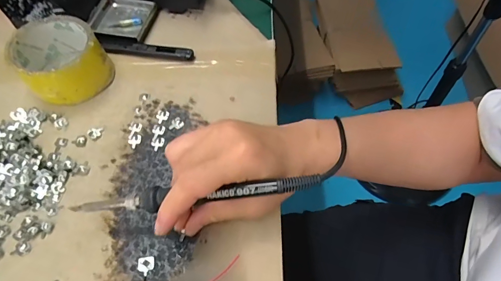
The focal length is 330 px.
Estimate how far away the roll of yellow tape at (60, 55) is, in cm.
36.0
